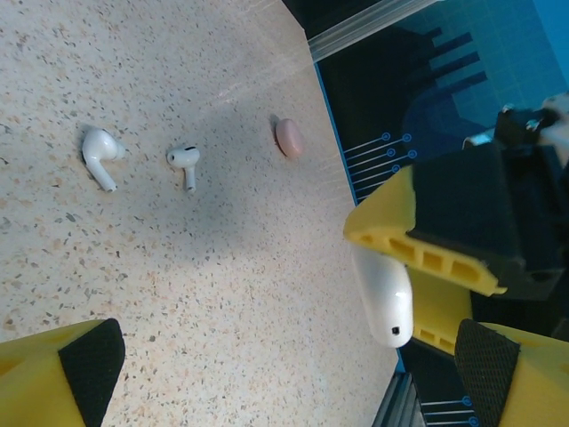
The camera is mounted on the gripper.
**Question:** Suppose someone insists the white earbud seen at (100, 157) is not closer to the camera than the pink earbud seen at (288, 138). Are they wrong or right?
**Answer:** wrong

**Question:** To place a cup beside the pink earbud seen at (288, 138) on the side away from the white earbud seen at (100, 157), should it go left or right of the pink earbud seen at (288, 138) in the image?
**Answer:** right

**Question:** As seen from the camera, a string stretched from the white earbud seen at (100, 157) to the gripper would run in which direction, right or left?
**Answer:** right

